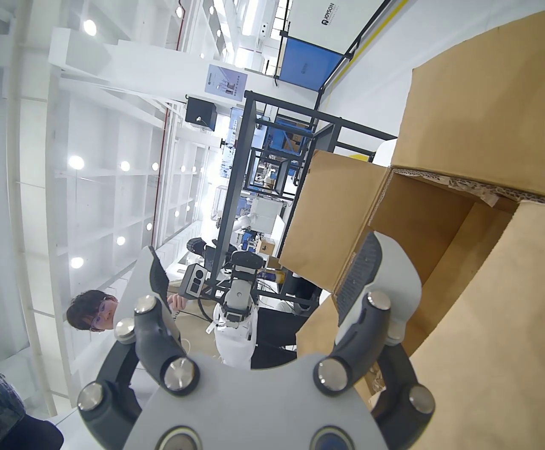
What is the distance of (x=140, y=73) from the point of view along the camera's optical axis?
313.7cm

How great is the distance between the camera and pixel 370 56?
2.222 metres

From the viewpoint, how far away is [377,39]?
208.5 cm

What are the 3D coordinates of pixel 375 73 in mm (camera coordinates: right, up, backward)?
(1198, 1667, -2022)

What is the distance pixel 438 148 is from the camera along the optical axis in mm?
191

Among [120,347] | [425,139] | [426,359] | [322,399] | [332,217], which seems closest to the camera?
[322,399]

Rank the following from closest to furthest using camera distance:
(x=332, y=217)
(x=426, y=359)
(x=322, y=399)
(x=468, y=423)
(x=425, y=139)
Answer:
(x=322, y=399), (x=468, y=423), (x=426, y=359), (x=425, y=139), (x=332, y=217)

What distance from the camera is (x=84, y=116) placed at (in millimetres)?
3392

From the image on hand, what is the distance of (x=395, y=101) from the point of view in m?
1.610

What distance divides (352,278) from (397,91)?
7.276 feet

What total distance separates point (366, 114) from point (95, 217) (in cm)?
496.8

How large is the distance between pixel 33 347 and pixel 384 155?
4.999 metres

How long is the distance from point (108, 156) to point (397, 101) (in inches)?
195.37

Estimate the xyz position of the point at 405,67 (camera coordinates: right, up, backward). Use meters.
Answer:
(1.183, 1.350, -1.549)

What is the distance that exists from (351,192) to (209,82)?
3.887m

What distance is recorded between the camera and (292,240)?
399 millimetres

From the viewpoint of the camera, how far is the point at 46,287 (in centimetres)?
299.2

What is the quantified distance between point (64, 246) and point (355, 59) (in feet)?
18.012

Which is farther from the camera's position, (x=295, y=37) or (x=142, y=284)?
(x=295, y=37)

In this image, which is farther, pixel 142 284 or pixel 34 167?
pixel 34 167

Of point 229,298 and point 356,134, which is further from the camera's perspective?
point 356,134

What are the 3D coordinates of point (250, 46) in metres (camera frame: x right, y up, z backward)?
(-0.262, 4.107, -4.314)

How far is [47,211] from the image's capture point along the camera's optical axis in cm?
288.2
